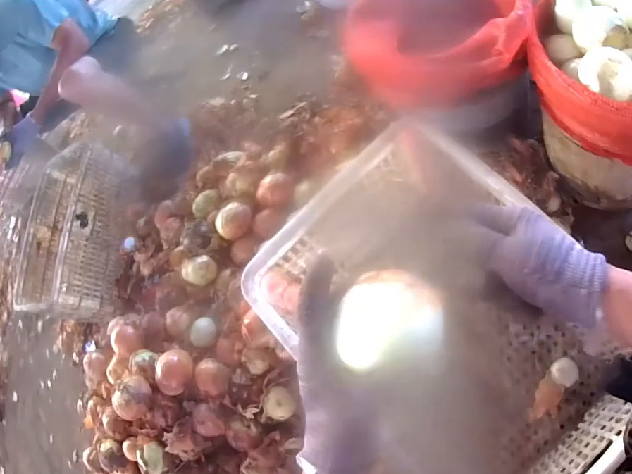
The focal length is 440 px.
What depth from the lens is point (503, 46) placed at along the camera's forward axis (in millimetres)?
524

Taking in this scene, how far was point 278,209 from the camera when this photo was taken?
3.336ft

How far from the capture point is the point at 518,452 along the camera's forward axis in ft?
1.976

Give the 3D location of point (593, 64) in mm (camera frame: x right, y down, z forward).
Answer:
(344, -249, 456)

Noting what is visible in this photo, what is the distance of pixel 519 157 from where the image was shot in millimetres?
751

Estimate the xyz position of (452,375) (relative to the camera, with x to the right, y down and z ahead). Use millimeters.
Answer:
(235, 240, 700)

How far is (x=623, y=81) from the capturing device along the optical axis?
42.8cm

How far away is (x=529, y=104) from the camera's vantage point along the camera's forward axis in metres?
0.704

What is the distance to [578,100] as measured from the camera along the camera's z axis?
0.456m

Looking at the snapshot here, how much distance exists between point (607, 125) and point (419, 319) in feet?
1.280

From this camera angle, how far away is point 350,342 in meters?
0.297

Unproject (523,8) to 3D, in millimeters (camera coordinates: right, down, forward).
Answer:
(271, -348, 515)

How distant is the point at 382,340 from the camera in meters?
0.281
